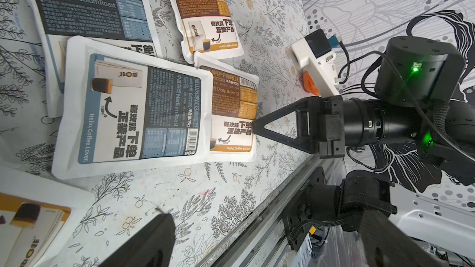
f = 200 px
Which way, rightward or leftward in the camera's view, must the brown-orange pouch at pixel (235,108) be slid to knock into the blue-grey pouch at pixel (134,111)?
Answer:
leftward
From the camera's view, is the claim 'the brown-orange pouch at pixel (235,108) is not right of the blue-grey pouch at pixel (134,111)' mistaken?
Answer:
yes
